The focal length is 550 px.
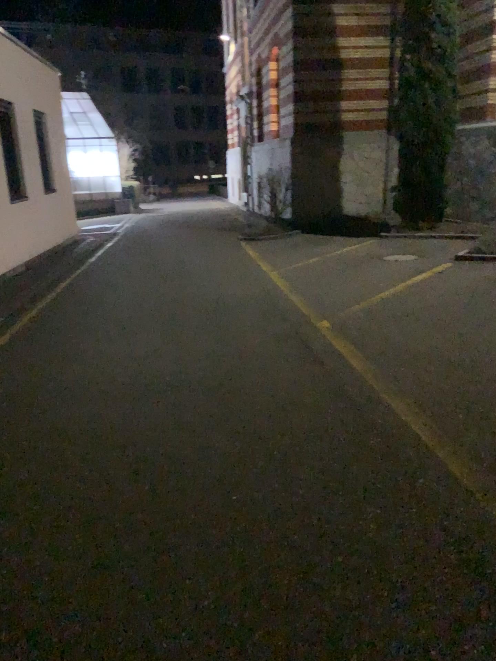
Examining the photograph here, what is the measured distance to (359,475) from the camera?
271 centimetres

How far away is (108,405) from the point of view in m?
3.73

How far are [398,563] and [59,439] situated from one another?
2.08 metres

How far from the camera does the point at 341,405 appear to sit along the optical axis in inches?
138

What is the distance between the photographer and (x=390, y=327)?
489 centimetres

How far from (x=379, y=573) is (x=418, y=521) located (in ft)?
1.20

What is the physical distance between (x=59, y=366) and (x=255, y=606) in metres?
3.07

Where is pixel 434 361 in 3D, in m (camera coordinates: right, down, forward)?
(1.40, 0.29, 4.09)

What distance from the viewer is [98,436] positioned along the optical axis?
3295mm

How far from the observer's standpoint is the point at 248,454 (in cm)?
299

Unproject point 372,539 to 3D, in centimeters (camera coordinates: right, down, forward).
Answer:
(51, 89, 225)

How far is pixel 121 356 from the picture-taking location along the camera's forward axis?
15.3 feet

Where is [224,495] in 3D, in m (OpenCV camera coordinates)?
(-0.11, 0.83, 2.63)

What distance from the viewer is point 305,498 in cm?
256

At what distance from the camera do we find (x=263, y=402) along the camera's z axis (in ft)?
11.9

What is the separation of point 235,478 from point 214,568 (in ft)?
2.13

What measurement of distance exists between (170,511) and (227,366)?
72.8 inches
